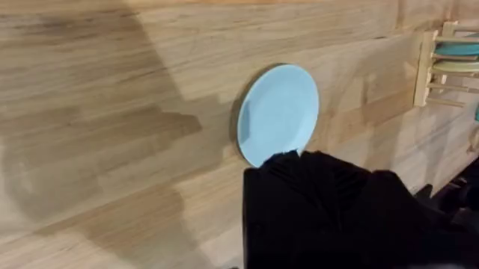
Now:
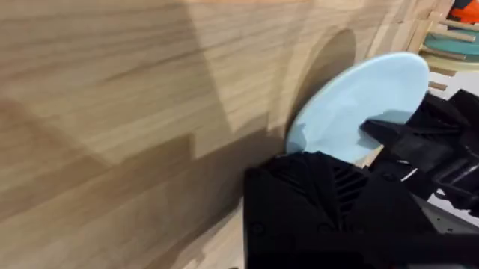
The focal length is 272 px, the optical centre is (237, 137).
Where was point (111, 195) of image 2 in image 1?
[127, 134]
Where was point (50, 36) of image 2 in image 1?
[99, 67]
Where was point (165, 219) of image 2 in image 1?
[160, 158]
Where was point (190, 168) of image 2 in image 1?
[171, 130]
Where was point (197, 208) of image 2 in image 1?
[182, 159]
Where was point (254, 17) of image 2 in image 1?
[194, 52]
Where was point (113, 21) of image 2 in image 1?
[120, 60]
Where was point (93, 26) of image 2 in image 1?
[113, 63]
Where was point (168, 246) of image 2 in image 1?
[165, 178]
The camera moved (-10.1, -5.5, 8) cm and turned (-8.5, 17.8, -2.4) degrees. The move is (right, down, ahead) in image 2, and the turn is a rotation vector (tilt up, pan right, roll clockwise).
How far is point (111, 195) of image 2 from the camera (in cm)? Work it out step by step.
In image 1: (127, 134)
Lens distortion: small
Without the rotation = (127, 134) rotated by (8.5, -17.8, 2.4) degrees = (8, 80)
Shift in y = 80 - 195 = -115 px
Pixels from centre = 80 - 137 = -57 px
Depth = (focal length * move down - pixels from centre * move ahead) / shift = (272 * (-5.5) - (-57) * 8) / (-115) = (-1496 - (-456)) / (-115) = -1040 / (-115) = 9.0 cm
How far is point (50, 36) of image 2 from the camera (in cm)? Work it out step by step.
In image 1: (99, 67)
Lens distortion: small
Without the rotation = (99, 67) rotated by (8.5, -17.8, 2.4) degrees = (-42, -14)
Shift in x = -42 - 50 = -92 px
Pixels from centre = -42 - 237 = -279 px
Depth = (focal length * move right - pixels from centre * move ahead) / shift = (272 * (-10.1) - (-279) * 8) / (-92) = (-2747.2 - (-2232)) / (-92) = -515.2 / (-92) = 5.6 cm
